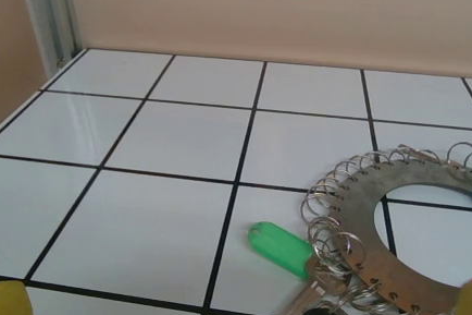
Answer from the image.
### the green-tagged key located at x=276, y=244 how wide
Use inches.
approximately 0.8 in

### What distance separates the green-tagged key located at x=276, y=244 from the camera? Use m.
approximately 0.246 m

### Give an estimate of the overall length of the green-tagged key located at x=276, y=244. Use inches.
approximately 1.5 in

